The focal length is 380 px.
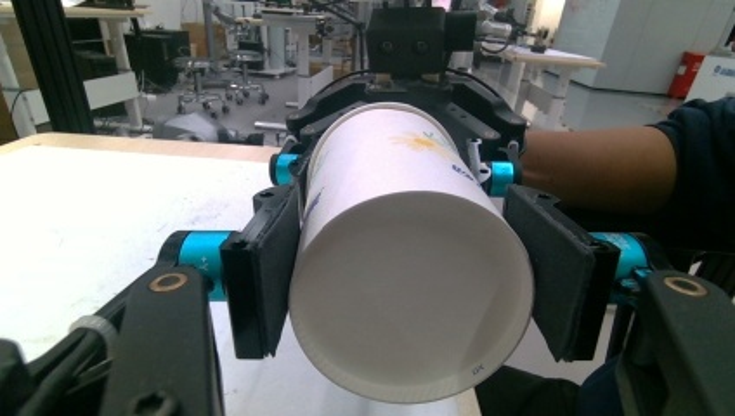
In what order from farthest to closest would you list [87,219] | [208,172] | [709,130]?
[208,172] > [87,219] > [709,130]

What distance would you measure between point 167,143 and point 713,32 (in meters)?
6.005

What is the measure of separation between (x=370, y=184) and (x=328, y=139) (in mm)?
75

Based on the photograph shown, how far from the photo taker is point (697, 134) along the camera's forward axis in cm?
28.9

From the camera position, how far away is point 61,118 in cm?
112.3

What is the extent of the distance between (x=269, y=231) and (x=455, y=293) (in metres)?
0.041

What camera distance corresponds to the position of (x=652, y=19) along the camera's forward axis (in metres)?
4.353

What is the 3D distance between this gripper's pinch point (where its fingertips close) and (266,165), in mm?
409

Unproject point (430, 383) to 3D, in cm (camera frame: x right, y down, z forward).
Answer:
(1.4, 4.0, 8.4)

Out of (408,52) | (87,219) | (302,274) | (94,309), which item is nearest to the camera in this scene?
(302,274)

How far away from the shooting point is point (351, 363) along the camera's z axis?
83 mm

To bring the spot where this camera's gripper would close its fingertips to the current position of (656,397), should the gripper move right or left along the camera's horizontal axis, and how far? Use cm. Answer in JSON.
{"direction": "right", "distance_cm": 3.7}

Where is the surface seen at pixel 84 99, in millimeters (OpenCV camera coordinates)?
(-873, -329, 1151)

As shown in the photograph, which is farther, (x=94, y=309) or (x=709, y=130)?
(x=709, y=130)

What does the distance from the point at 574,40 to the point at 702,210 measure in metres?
5.467

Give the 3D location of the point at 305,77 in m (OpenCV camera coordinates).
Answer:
(-0.408, -0.870, 2.533)

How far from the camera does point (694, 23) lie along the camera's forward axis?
4297 millimetres

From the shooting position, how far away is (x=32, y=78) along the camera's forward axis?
5.644 ft

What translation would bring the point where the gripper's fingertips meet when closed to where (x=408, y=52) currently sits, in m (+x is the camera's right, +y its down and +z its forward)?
(0.011, -0.087, 0.084)

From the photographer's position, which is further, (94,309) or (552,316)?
(94,309)

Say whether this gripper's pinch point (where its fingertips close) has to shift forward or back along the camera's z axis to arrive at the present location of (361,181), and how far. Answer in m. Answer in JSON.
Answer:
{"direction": "back", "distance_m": 0.031}

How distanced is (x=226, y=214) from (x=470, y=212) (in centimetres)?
33.5

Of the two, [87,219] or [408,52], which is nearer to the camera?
[408,52]

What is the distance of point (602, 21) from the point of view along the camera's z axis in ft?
14.702

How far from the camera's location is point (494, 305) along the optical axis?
0.080m

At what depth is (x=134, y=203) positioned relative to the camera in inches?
14.72

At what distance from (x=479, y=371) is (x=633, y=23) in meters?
5.761
